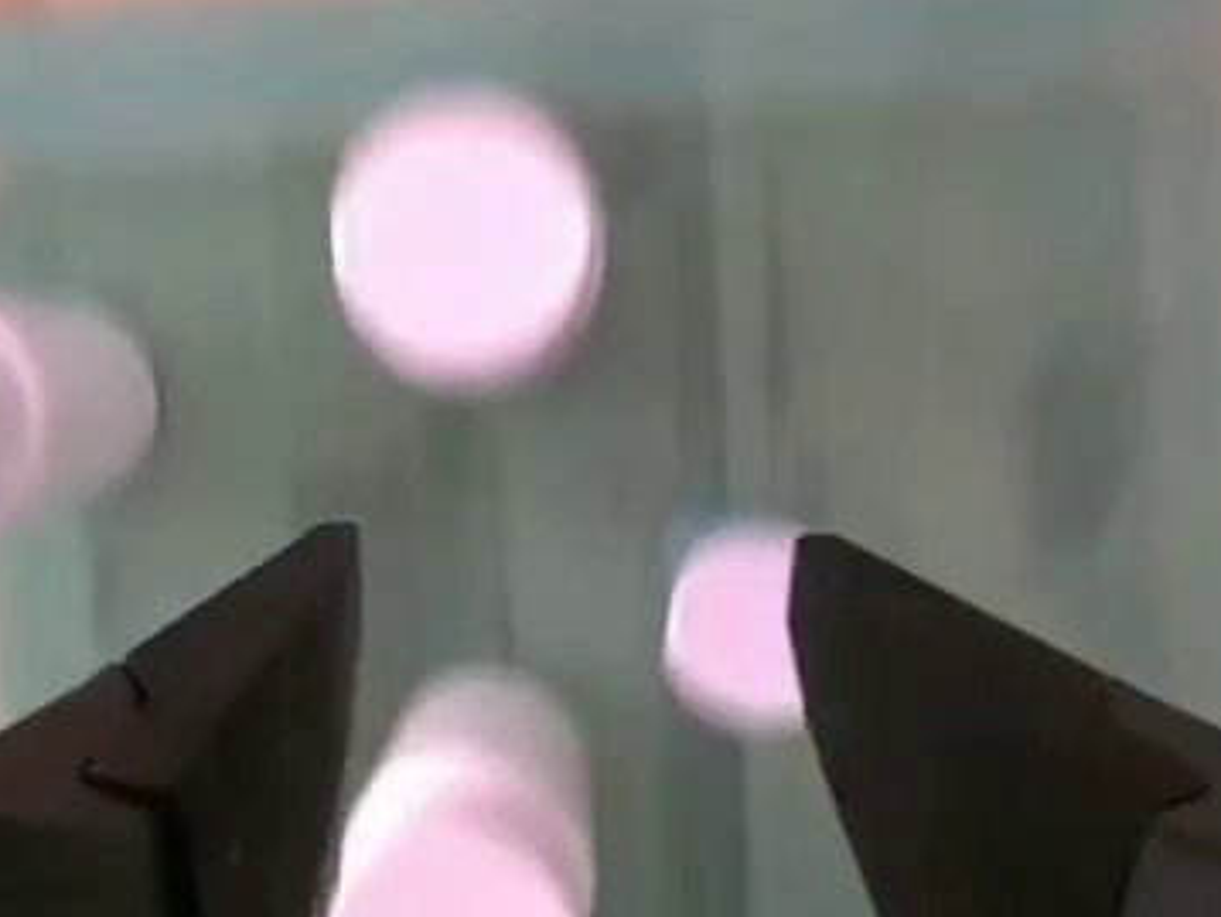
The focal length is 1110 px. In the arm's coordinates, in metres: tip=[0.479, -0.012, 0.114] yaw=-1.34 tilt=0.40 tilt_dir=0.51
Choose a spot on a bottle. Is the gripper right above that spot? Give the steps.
Bottle: pixel (455, 833)
Spot straight below the gripper: (607, 514)
Error right in the image ~ -0.019 m
Error up in the image ~ -0.037 m
Image right, in the arm's axes = (cos(yaw), sin(yaw)) = (cos(-1.34), sin(-1.34)) = (0.229, -0.973)
Image up, in the arm's axes = (-sin(yaw), cos(yaw)) = (0.973, 0.229)
Move = error right * image right + error up * image up = -0.019 * (0.229, -0.973) + (-0.037) * (0.973, 0.229) = (-0.040, 0.010) m
Goal = tip + move = (0.479, -0.012) + (-0.040, 0.010) = (0.439, -0.002) m
Distance to move = sqrt((-0.040)**2 + 0.010**2) = 0.041 m
Lined up (within 0.02 m)? 0.041 >= 0.02, so no
